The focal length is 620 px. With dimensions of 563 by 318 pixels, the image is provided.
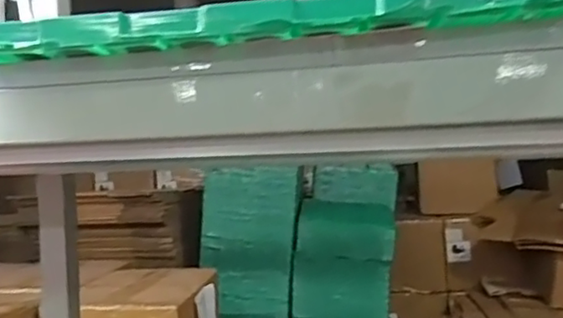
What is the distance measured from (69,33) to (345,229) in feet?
7.415

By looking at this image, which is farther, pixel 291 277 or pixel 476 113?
pixel 291 277

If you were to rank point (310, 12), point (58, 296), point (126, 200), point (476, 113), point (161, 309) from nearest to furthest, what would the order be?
1. point (310, 12)
2. point (476, 113)
3. point (58, 296)
4. point (161, 309)
5. point (126, 200)

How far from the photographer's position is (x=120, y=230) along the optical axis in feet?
8.435

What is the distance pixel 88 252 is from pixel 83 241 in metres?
0.053

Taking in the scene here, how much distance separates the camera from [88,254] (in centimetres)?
255.3

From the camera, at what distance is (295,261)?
2.627 m

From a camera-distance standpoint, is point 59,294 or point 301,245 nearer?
point 59,294

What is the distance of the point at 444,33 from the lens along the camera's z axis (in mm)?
400

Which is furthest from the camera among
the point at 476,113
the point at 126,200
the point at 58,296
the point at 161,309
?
the point at 126,200

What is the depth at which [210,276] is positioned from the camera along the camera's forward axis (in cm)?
191.0

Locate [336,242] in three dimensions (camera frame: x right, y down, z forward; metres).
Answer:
(0.221, 0.344, 2.579)

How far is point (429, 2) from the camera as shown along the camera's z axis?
35.4 centimetres

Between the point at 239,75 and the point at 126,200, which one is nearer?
the point at 239,75

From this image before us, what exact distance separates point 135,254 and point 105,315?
1.141 metres

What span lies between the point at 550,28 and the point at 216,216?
225.5cm

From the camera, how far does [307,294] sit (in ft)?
8.594

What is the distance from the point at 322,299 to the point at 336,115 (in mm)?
2270

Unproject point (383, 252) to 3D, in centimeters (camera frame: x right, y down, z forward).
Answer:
(42.4, 39.6, 267.4)

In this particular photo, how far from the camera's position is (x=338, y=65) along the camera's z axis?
39.9 cm

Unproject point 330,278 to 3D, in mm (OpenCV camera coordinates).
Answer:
(199, 494, 2589)

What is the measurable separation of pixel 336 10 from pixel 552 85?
143 millimetres

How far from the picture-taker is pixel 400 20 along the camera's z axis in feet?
1.195
